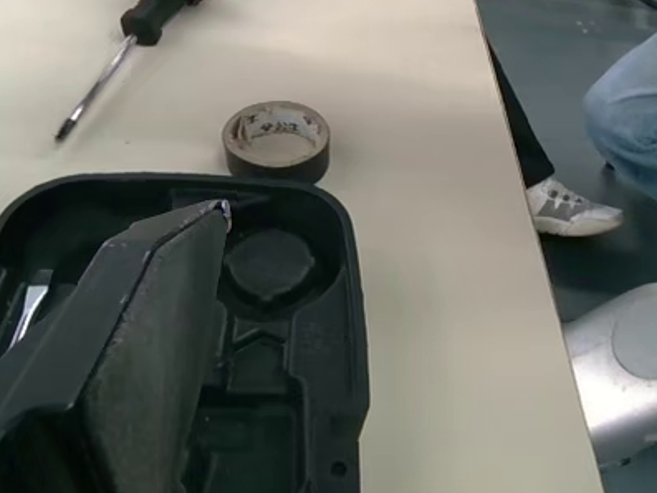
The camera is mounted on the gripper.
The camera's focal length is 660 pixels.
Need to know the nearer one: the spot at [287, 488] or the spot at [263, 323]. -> the spot at [287, 488]
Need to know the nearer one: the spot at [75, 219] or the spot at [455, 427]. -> the spot at [455, 427]
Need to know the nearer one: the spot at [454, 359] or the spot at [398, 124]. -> the spot at [454, 359]
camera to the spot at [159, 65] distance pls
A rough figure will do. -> 38cm
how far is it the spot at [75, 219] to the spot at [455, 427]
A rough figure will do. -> 17cm
